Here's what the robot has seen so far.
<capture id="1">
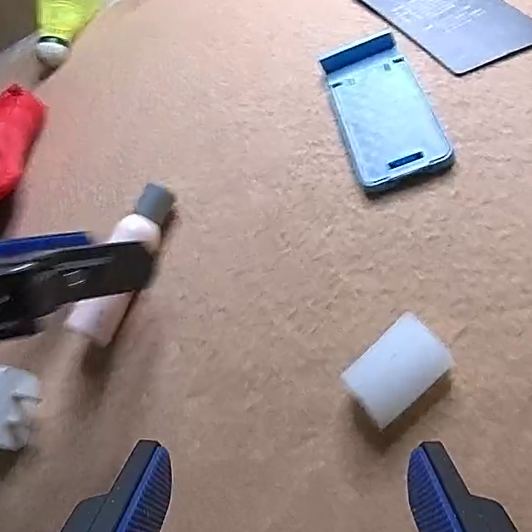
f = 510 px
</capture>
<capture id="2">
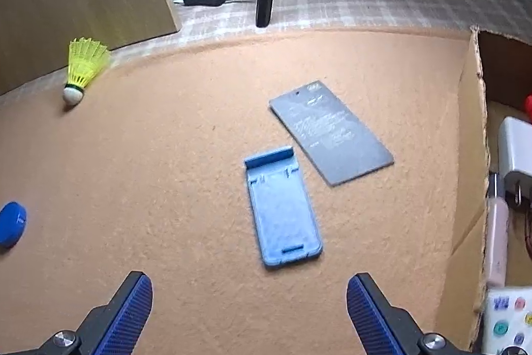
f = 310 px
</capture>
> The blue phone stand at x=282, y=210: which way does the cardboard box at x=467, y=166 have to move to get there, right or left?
Left.
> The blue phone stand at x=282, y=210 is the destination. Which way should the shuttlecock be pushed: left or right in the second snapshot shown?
Right.
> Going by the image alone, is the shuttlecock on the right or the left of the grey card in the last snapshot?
Left.
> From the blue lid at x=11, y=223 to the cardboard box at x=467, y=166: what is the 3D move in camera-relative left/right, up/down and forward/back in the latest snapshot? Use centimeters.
36.7 cm to the right, then 4.6 cm up, then 9.6 cm back.
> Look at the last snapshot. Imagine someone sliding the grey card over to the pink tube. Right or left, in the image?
Right.
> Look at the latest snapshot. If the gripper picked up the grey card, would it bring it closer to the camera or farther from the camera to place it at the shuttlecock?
Farther.
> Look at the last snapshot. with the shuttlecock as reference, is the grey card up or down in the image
Down.
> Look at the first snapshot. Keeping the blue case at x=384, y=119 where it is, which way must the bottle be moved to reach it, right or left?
Right.
